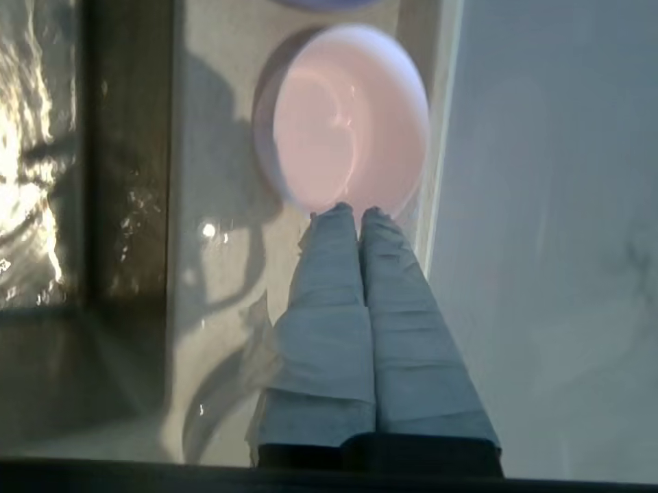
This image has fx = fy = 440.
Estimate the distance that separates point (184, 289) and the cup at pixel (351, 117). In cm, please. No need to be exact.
17 centimeters
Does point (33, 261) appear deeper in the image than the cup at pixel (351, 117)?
Yes
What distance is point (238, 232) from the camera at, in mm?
298 millimeters
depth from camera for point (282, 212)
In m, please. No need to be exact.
0.31 meters
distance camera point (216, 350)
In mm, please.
299 millimeters
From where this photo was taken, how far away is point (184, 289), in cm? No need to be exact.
28 centimeters
